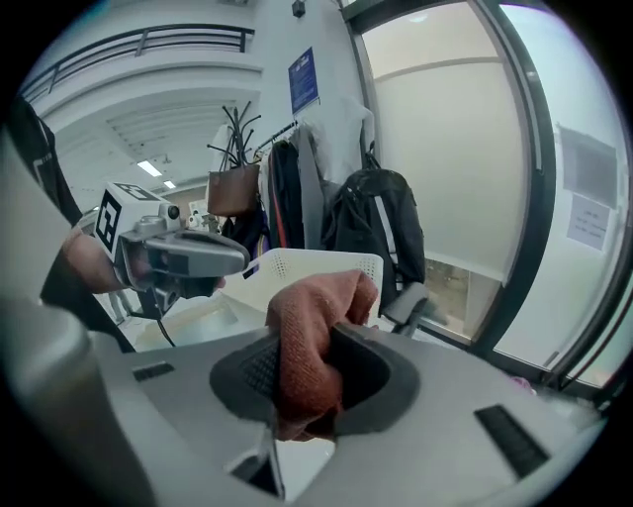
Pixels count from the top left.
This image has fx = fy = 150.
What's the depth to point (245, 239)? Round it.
33 inches

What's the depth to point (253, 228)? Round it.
33 inches

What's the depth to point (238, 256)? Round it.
5 inches

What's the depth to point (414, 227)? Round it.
18 inches

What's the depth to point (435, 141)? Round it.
23 inches

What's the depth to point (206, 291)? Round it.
7 inches

